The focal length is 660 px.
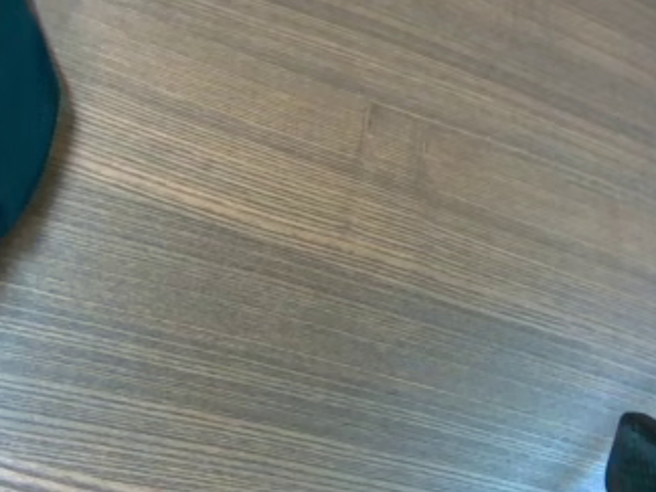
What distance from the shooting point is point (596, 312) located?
14.65 inches

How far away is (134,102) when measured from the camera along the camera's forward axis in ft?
1.012

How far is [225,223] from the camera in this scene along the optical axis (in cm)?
30.5

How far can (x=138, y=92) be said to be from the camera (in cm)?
31.1

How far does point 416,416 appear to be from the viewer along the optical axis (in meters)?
0.310

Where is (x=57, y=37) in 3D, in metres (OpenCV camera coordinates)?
(-0.130, -0.100, 0.304)

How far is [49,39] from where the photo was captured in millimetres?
302

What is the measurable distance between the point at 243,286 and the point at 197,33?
13.8 centimetres

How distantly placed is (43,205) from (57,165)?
20mm

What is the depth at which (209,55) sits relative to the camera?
0.333 m

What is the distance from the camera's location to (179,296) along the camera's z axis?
28.5cm

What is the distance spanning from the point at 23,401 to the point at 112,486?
0.155 feet

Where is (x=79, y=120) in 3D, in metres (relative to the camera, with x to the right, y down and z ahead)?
(-0.115, -0.058, 0.295)

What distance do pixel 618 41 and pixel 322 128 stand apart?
0.254 m

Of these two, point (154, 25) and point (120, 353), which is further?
point (154, 25)

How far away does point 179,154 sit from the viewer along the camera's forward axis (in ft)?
1.012

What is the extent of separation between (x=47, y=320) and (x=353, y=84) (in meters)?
0.202

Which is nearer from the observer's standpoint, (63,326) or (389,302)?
(63,326)

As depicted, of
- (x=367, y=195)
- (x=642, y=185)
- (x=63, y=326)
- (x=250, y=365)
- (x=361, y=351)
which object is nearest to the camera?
(x=63, y=326)

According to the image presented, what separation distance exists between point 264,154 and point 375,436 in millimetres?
143

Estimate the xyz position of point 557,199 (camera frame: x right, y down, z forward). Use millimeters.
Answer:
(134, -28, 391)

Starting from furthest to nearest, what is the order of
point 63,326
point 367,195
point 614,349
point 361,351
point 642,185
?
1. point 642,185
2. point 614,349
3. point 367,195
4. point 361,351
5. point 63,326

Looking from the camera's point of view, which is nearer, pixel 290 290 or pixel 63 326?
pixel 63 326
